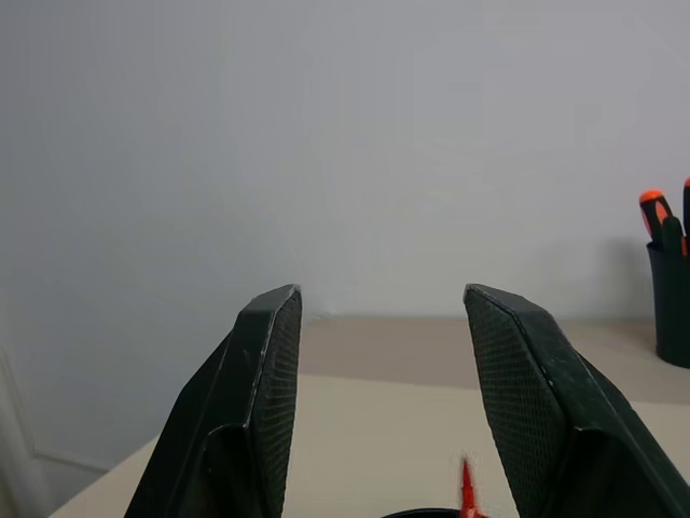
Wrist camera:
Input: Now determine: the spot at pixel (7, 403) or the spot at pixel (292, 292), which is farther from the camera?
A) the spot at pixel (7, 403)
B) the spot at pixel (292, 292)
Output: A) the spot at pixel (7, 403)
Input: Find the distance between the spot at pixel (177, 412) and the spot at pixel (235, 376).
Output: 0.4 in
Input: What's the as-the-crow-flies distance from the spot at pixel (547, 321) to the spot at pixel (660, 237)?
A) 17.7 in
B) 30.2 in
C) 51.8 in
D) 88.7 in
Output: A) 17.7 in
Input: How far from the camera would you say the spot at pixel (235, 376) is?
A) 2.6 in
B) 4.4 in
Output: A) 2.6 in
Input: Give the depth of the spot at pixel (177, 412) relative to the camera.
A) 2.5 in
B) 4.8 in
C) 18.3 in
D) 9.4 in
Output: A) 2.5 in
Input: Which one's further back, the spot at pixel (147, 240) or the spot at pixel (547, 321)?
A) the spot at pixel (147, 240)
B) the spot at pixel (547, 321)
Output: A) the spot at pixel (147, 240)
